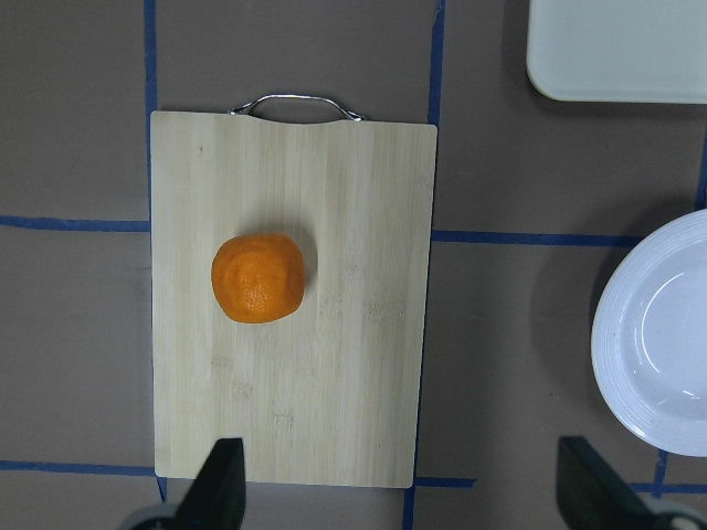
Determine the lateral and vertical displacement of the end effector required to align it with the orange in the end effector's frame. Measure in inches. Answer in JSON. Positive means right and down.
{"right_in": -4, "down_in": -1}
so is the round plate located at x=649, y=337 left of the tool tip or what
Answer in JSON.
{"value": false}
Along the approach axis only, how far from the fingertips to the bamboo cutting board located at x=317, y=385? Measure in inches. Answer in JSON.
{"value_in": 12}
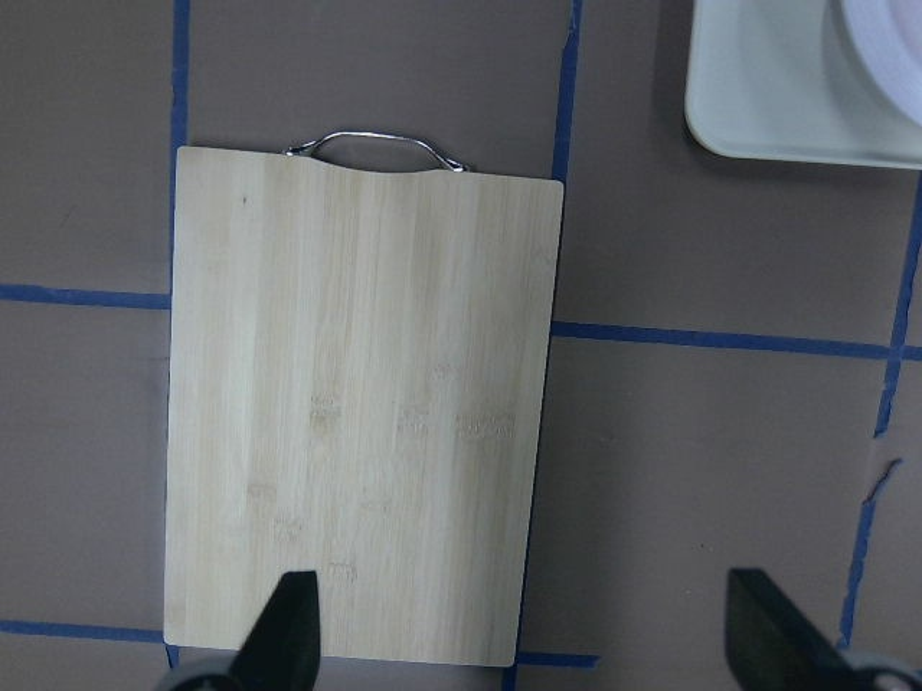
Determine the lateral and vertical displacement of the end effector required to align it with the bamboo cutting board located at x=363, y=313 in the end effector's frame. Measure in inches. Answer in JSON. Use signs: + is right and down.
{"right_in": -3, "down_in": -2}
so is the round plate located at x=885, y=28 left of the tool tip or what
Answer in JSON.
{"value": false}
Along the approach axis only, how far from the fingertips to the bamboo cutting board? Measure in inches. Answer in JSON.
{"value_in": 11}
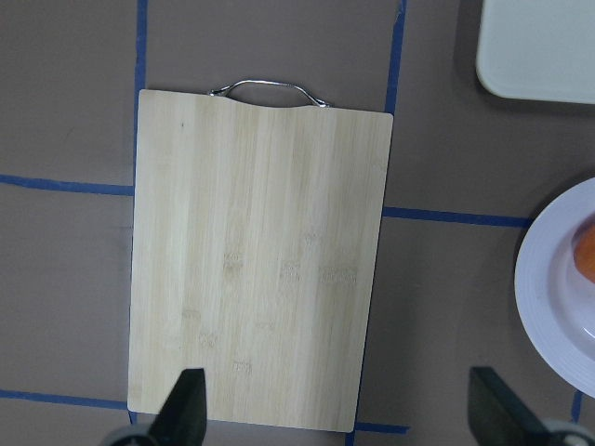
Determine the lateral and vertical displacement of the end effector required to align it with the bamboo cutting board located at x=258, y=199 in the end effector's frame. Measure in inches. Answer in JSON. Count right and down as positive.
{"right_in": -2, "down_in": -2}
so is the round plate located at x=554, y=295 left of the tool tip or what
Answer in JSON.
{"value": false}
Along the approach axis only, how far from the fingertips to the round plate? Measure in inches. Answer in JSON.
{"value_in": 10}
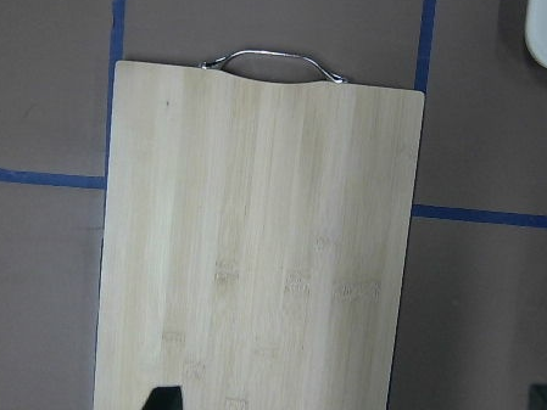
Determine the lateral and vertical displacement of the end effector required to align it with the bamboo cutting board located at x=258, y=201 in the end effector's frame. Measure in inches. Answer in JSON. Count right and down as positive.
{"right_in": -2, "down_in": -1}
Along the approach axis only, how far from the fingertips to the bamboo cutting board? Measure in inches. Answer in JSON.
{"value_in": 12}
